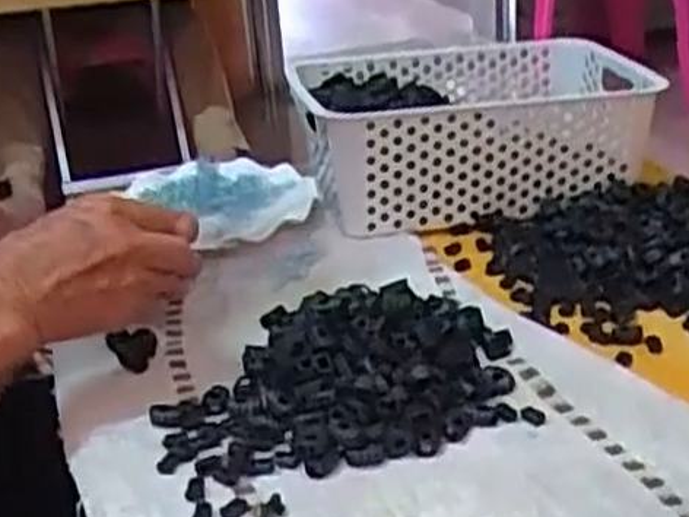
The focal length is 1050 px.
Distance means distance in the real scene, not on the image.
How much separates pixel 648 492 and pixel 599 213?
0.325 metres

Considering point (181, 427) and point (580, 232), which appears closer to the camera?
point (181, 427)

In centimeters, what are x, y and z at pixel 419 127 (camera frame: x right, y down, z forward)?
(5.8, -10.1, 81.4)

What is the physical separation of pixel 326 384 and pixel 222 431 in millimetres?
66

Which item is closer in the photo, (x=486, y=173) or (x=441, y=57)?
(x=486, y=173)

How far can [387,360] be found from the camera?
64.2cm

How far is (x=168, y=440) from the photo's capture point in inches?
24.37

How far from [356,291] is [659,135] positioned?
52.93 inches

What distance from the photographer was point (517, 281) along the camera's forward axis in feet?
2.591

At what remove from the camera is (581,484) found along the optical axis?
1.841 feet

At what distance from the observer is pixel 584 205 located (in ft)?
2.878

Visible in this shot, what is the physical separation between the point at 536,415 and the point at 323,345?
0.446 feet

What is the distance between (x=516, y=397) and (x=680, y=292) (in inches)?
7.14

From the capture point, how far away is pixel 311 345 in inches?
25.49

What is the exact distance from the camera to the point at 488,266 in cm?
81.5

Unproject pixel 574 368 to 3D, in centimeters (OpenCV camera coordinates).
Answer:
(14.6, 7.0, 66.0)

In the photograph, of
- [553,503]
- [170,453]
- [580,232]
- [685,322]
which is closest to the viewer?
[553,503]

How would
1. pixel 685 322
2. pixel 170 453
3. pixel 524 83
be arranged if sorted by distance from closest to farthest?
pixel 170 453 < pixel 685 322 < pixel 524 83

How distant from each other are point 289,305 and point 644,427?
28.0 centimetres

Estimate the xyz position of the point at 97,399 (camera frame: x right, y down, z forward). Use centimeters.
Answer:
(-15.6, 8.9, 67.3)

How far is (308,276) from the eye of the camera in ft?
2.610

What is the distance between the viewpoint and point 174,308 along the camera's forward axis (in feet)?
2.360

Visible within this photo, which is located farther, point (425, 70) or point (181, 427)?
point (425, 70)
